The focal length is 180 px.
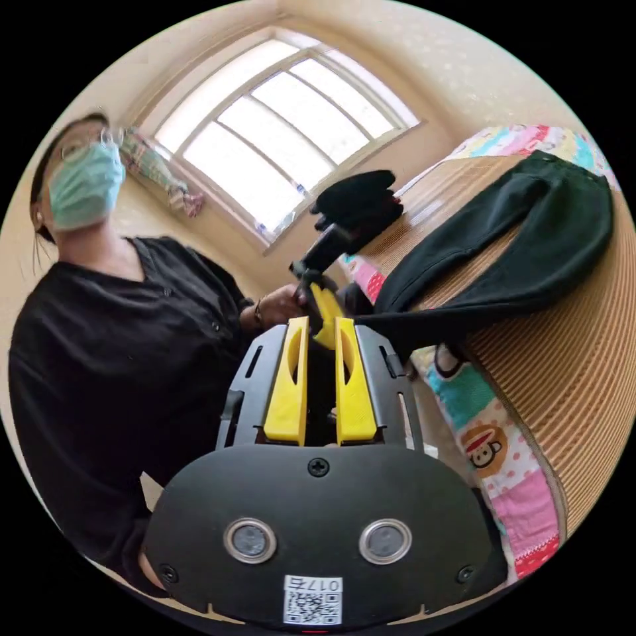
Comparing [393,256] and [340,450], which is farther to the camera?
[393,256]

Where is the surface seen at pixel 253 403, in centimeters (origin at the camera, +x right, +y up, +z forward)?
(-2.6, -3.1, 6.7)

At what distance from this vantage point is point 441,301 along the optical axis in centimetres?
30.2

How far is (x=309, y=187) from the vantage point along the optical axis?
1411 millimetres

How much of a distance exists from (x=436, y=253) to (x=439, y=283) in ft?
0.272

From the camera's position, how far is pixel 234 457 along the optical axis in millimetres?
45

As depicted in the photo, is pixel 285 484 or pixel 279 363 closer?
pixel 285 484

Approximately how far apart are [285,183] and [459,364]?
1.836m

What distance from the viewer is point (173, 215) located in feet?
3.939

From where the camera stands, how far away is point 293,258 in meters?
1.648

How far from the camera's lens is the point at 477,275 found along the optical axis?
0.858 ft

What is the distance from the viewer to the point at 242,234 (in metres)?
1.492

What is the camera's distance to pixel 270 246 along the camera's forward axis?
61.64 inches

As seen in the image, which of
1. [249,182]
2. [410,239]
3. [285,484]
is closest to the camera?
[285,484]

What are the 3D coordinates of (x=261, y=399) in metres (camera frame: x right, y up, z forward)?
(-0.023, -0.030, 0.069)

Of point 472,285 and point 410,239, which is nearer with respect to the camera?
point 472,285

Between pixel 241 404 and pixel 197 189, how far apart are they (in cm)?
196.5

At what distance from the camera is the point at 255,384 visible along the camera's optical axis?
0.074m

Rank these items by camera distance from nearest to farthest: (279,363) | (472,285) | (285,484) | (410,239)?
(285,484) < (279,363) < (472,285) < (410,239)

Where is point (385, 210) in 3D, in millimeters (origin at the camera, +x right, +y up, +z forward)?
(286, 481, 663)

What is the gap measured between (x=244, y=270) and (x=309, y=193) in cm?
95.3

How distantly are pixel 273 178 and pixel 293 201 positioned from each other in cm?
29.5

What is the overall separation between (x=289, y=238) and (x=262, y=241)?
0.249 meters
